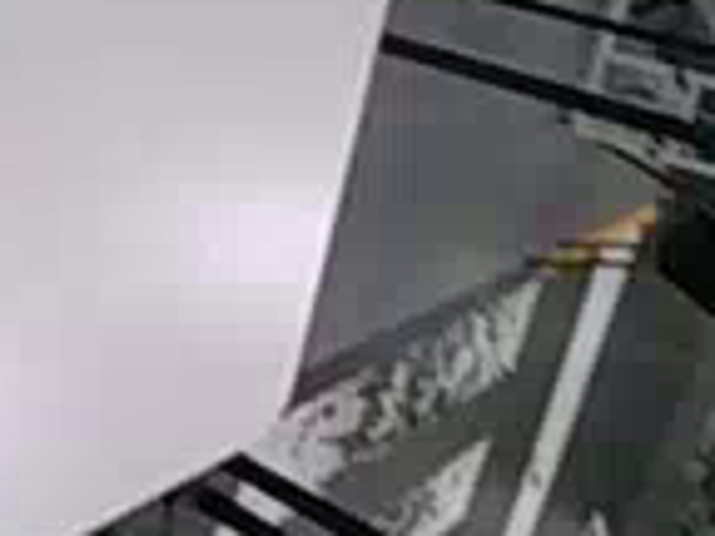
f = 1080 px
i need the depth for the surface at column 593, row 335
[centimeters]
About 563.9 centimeters.
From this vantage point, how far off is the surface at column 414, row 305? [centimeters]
About 343.3 centimeters.
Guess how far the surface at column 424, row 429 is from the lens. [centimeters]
About 393.1 centimeters.
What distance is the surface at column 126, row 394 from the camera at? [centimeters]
About 64.0 centimeters.
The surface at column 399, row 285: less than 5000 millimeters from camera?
Yes.
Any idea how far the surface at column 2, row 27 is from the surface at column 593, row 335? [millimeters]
About 5363 millimeters.
